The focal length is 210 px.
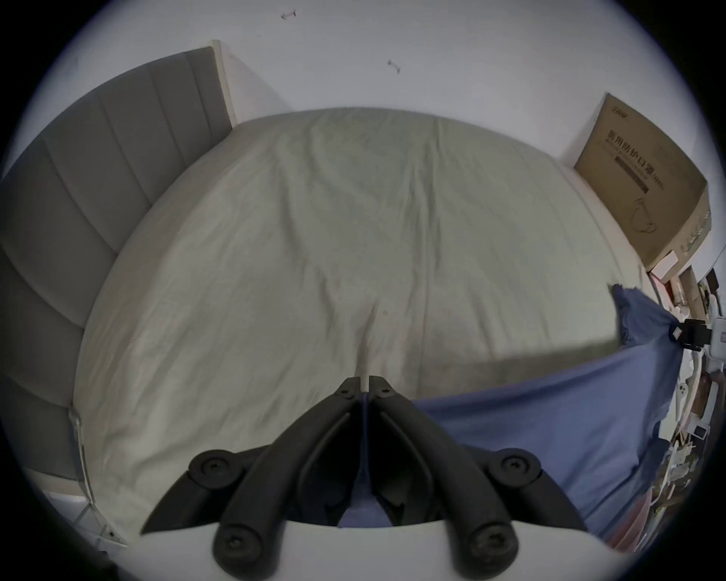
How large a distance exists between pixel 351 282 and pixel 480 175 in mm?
338

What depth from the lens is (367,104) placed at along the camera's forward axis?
1.820ft

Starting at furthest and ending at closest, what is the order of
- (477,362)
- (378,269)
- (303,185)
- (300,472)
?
1. (303,185)
2. (378,269)
3. (477,362)
4. (300,472)

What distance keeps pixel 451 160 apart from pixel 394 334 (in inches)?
14.73

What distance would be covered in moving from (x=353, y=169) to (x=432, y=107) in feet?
1.837

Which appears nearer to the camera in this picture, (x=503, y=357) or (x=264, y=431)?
(x=264, y=431)

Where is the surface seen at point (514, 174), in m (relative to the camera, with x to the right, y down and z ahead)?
(0.338, -0.262, 0.359)

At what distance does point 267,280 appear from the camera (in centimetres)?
20.6

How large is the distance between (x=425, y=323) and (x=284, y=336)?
12.6 cm

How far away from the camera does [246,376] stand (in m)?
0.158

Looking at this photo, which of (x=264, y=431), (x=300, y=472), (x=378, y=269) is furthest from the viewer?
(x=378, y=269)

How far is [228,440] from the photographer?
129mm

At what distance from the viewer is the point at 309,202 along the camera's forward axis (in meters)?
0.267

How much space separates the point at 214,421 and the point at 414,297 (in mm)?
217

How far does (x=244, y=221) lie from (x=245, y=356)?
179 millimetres

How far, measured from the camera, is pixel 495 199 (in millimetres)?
294

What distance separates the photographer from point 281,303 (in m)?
0.193

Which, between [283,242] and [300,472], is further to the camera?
[283,242]

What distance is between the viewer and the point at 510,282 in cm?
21.3

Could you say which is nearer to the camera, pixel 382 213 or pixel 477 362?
pixel 477 362

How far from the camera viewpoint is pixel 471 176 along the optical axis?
0.325m

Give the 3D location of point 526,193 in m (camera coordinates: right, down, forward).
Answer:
(0.330, -0.198, 0.323)

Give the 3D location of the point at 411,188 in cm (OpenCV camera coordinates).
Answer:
(7.1, -15.2, 28.9)
